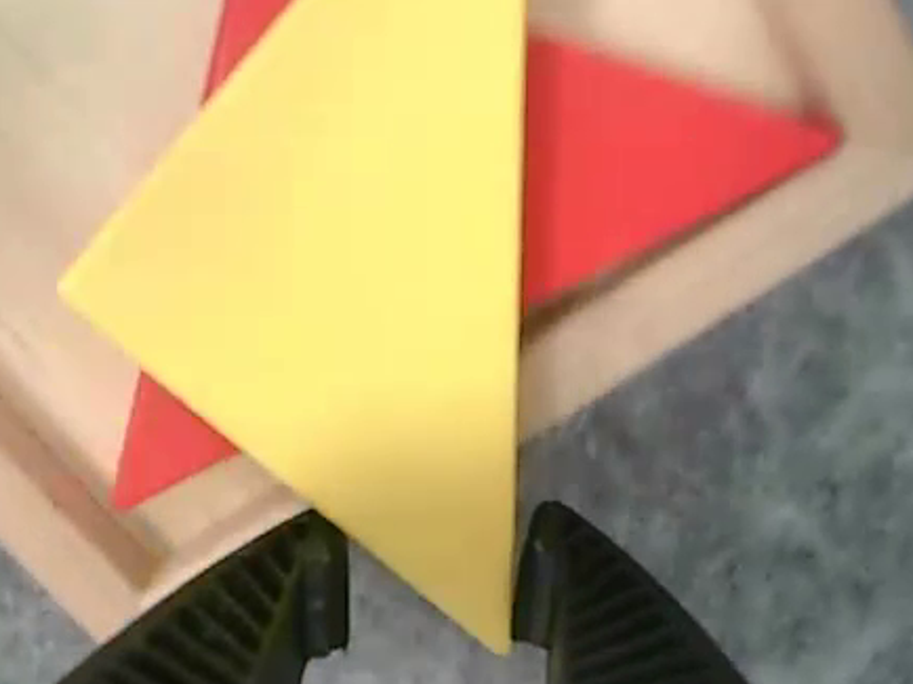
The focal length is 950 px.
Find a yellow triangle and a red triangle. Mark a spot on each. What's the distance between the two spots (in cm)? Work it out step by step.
Yellow triangle: at (350, 320), depth: about 11.3 cm
Red triangle: at (646, 163), depth: about 11.7 cm
Difference in the image plane: about 4.1 cm
Depth difference = 11.7 - 11.3 = 0.4 cm
Distance = sqrt(difference in the image plane^2 + depth difference^2) = sqrt(4.1^2 + 0.4^2) = 4.1 cm
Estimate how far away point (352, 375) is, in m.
0.115
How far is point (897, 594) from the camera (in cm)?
13.9
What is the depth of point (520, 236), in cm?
12.0
